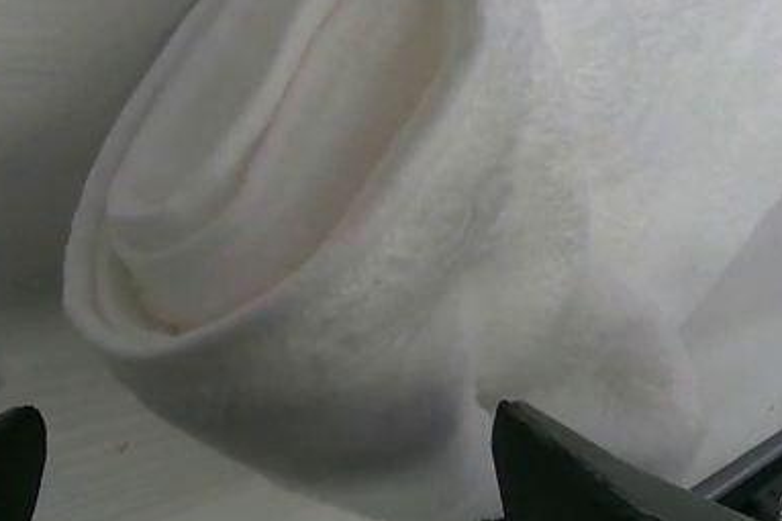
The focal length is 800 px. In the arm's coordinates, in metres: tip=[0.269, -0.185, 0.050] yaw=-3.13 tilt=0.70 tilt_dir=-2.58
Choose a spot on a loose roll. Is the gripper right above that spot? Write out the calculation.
Loose roll: pixel (301, 197)
Spot straight below the gripper: (269, 415)
Gap right in the image ≈ 0.007 m
Gap up in the image ≈ 0.041 m
Image right, in the arm's axes = (cos(yaw), sin(yaw)) = (cos(-3.13), sin(-3.13)) = (-1.000, -0.012)
Image up, in the arm's axes = (-sin(yaw), cos(yaw)) = (0.012, -1.000)
Move = gap right × image right + gap up × image up = 0.007 × (-1.000, -0.012) + 0.041 × (0.012, -1.000) = (-0.007, -0.041) m
Target = tip + move = (0.269, -0.185) + (-0.007, -0.041) = (0.262, -0.226) m
Distance to move = √((-0.007)² + (-0.041)²) = 0.042 m
Lined up (within 0.02 m)? 0.042 ≥ 0.02, so no
